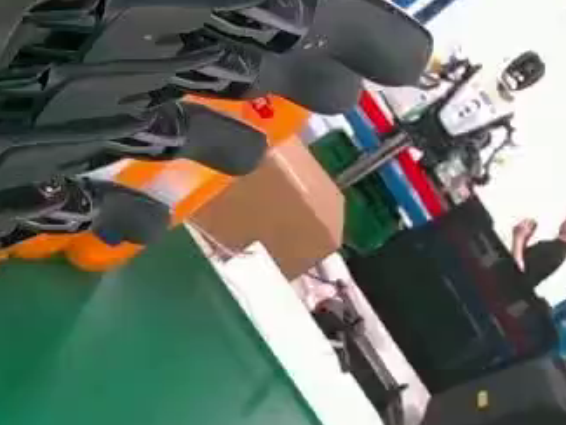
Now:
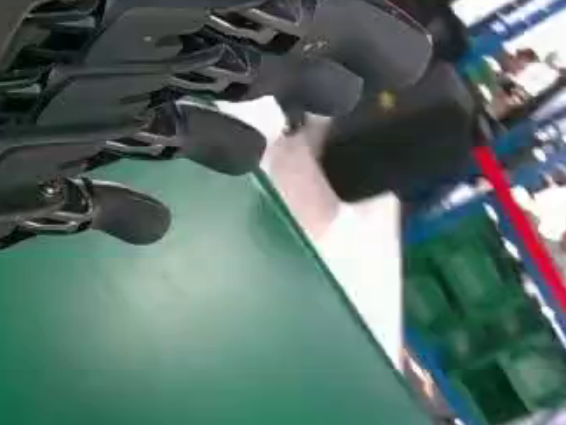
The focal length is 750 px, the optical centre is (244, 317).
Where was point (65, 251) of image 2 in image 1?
out of view
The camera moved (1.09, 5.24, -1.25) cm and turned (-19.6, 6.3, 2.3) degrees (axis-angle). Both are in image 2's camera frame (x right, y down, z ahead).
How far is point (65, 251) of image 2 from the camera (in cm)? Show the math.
Same point in image 1: out of view, so can't triangulate
Depth ≈ 51.8 cm
